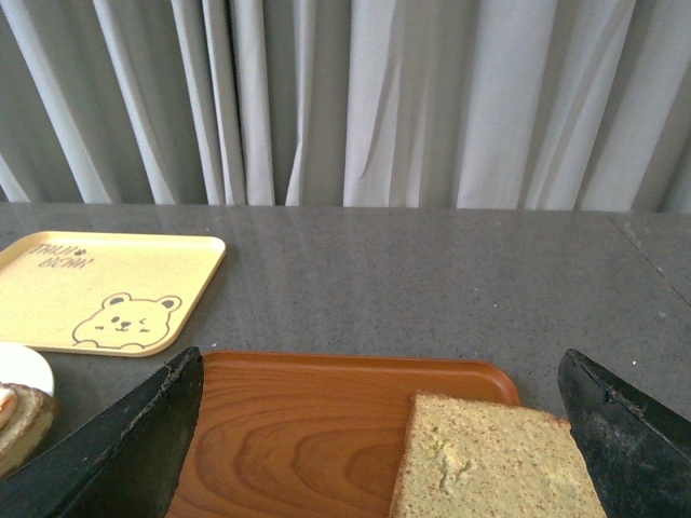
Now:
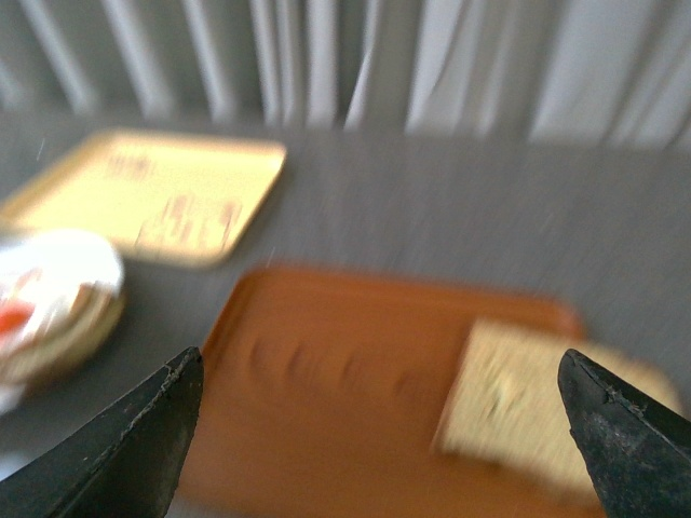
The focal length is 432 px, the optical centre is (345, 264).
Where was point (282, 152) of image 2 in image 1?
[223, 237]
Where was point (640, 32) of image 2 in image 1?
[531, 119]
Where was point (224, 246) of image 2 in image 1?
[166, 336]
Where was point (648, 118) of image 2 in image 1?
[551, 187]
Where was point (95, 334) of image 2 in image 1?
[20, 447]
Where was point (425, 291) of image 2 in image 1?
[370, 364]
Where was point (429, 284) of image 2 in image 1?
[372, 356]
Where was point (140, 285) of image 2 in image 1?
[73, 389]
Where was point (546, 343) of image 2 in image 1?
[486, 405]
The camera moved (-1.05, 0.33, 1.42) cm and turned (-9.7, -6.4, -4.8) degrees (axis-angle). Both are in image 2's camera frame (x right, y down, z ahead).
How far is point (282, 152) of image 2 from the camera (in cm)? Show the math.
Match in image 1: (223, 237)
Lens distortion: small
Without the rotation = (223, 237) rotated by (9.7, 6.4, 4.8) degrees = (277, 155)
Disparity in x = 277 - 282 = -5 px, too small to triangulate
Depth ≈ 60.0 cm
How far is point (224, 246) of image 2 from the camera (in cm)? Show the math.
Match in image 1: (166, 336)
Lens distortion: small
Without the rotation = (166, 336) rotated by (9.7, 6.4, 4.8) degrees = (220, 248)
Disparity in x = 220 - 224 = -4 px, too small to triangulate
Depth ≈ 45.4 cm
